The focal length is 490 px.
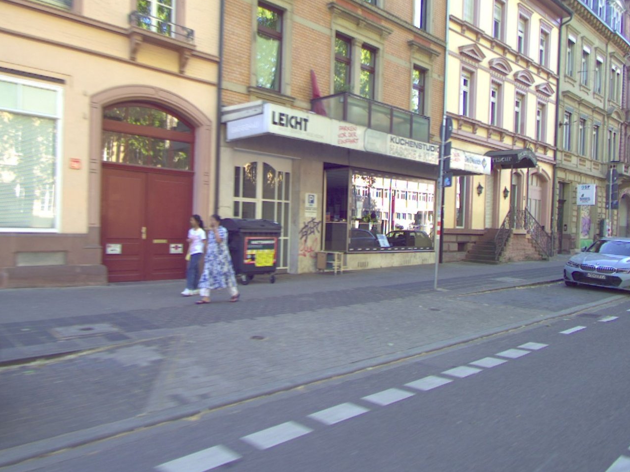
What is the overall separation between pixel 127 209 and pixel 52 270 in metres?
2.08

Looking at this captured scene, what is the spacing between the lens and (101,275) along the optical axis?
9.58m

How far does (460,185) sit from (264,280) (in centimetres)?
1142

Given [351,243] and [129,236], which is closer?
[129,236]

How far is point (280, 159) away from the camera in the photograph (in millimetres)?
13644

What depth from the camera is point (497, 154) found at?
21.4m

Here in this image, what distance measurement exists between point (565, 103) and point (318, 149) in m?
18.9

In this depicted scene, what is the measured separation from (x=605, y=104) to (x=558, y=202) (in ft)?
26.9

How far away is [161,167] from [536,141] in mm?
20319

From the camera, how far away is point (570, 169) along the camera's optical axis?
2807 centimetres

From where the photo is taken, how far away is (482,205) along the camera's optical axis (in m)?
21.6

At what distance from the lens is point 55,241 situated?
8.95 m

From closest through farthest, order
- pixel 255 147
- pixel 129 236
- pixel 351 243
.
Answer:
pixel 129 236, pixel 255 147, pixel 351 243

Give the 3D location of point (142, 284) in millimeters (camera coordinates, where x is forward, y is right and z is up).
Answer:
(9926, -3597, -973)

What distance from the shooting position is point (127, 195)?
10331 millimetres

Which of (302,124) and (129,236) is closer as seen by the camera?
(129,236)

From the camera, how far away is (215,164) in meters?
11.7

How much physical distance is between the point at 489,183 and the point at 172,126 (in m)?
15.2

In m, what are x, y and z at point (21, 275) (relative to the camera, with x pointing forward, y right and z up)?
(8.47, -5.38, -0.71)

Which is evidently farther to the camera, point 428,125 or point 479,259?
point 479,259

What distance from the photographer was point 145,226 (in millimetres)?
10666

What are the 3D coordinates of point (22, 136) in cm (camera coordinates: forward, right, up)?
(855, -542, 177)

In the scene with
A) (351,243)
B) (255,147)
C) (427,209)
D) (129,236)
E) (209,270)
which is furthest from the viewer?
(427,209)
